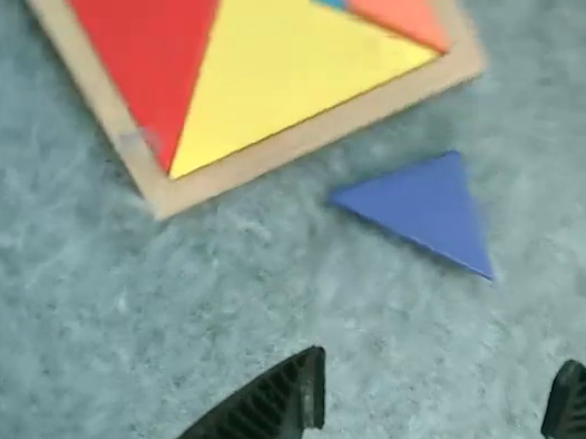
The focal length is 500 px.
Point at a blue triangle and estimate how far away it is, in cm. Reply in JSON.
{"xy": [422, 201], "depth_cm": 17.2}
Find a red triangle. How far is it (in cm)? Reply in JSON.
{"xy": [149, 44], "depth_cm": 15.2}
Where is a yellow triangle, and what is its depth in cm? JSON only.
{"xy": [283, 60], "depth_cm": 15.8}
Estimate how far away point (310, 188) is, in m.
0.175
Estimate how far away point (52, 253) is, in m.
0.168
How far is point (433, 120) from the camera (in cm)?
17.7
